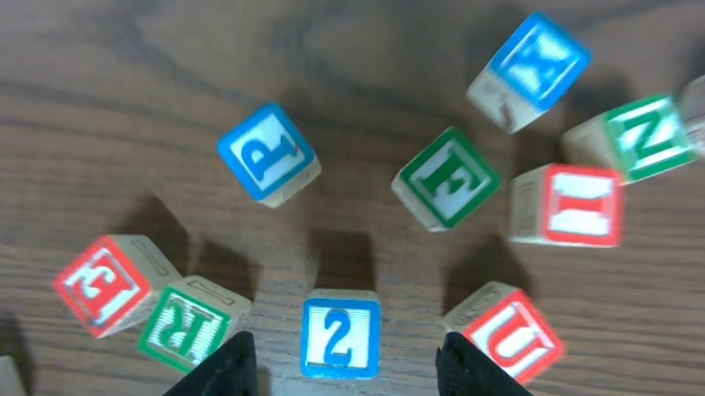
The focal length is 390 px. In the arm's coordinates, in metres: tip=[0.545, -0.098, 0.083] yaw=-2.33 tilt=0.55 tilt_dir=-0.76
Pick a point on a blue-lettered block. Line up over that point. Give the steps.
Blue-lettered block: pixel (342, 312)
Going straight down, the gripper lands at: (340, 318)
Error right in the image ≈ 0.000 m
Error up in the image ≈ 0.003 m
Image right, in the arm's axes = (cos(yaw), sin(yaw)) = (cos(-2.33), sin(-2.33)) = (-0.688, -0.725)
Image up, in the arm's axes = (-sin(yaw), cos(yaw)) = (0.725, -0.688)
Move = error right * image right + error up * image up = 0.000 * (-0.688, -0.725) + 0.003 * (0.725, -0.688) = (0.002, -0.002) m
Goal = tip + move = (0.545, -0.098) + (0.002, -0.002) = (0.547, -0.100) m
Distance to move = sqrt(0.002^2 + (-0.002)^2) = 0.003 m
Lined up to begin with (within 0.02 m)? 0.003 < 0.02, so yes
